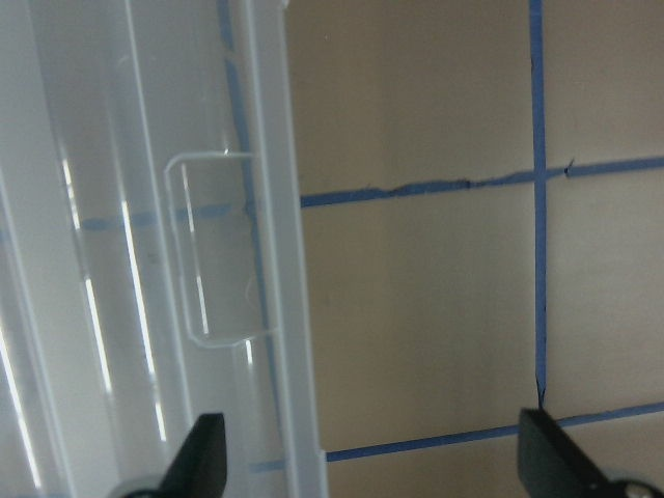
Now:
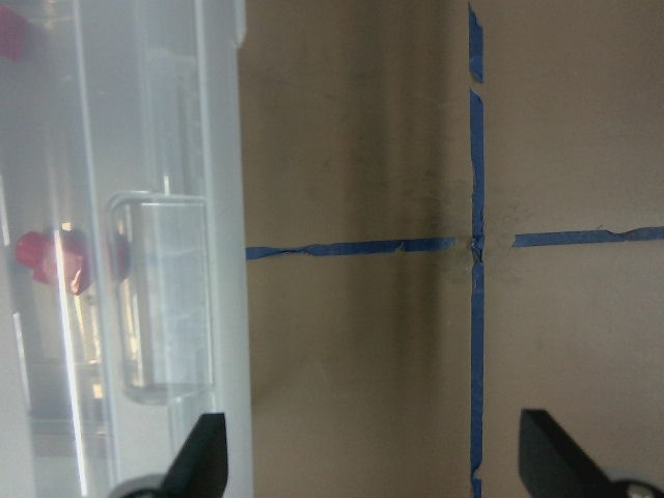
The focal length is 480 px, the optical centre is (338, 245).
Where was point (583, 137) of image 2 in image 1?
[343, 99]
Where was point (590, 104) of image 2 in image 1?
[345, 66]
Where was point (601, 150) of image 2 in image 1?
[361, 111]
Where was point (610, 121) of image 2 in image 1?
[367, 82]
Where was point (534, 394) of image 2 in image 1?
[329, 348]
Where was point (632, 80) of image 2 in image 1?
[383, 40]
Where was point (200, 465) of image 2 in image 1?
on the gripper
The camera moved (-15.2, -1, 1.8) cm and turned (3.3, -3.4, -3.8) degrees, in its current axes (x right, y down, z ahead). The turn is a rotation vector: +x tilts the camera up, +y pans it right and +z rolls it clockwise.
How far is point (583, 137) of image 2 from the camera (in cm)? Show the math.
Same point in image 1: (343, 99)
Lens distortion: small
With the camera's turn undone = (343, 99) rotated by (-3.3, 3.4, 3.8) degrees = (380, 130)
Disparity in x = 380 - 583 = -203 px
Pixels from centre = 380 - 338 = 42 px
Depth = (focal length · move right - pixels from centre · move ahead) / disparity = (480 · (-15.2) - 42 · 1.8) / (-203) = (-7296 - 75.6) / (-203) = -7371.6 / (-203) = 36.3 cm
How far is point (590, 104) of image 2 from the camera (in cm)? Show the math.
Same point in image 1: (345, 66)
Lens distortion: small
With the camera's turn undone = (345, 66) rotated by (-3.3, 3.4, 3.8) degrees = (384, 98)
Disparity in x = 384 - 590 = -206 px
Pixels from centre = 384 - 338 = 46 px
Depth = (focal length · move right - pixels from centre · move ahead) / disparity = (480 · (-15.2) - 46 · 1.8) / (-206) = (-7296 - 82.8) / (-206) = -7378.8 / (-206) = 35.8 cm
